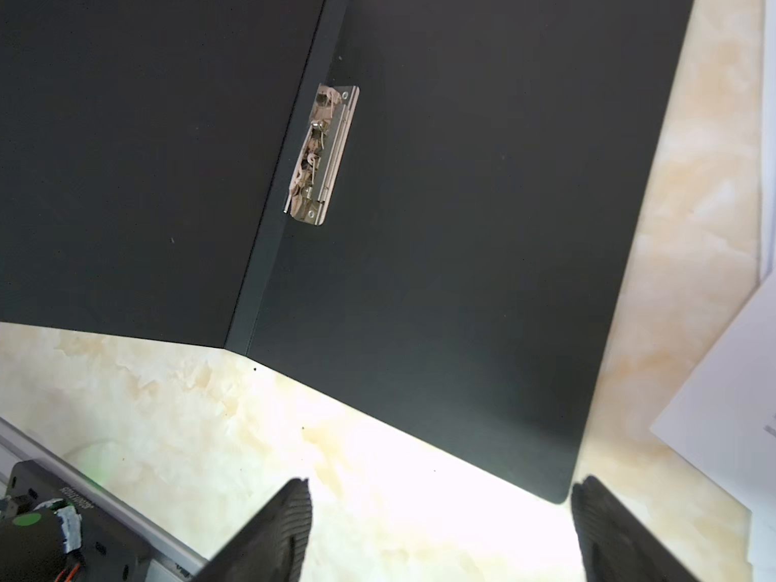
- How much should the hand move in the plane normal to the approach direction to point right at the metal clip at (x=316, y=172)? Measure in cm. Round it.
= left by 9, then up by 5
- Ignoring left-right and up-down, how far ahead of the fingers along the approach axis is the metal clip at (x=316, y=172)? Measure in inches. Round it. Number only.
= 8
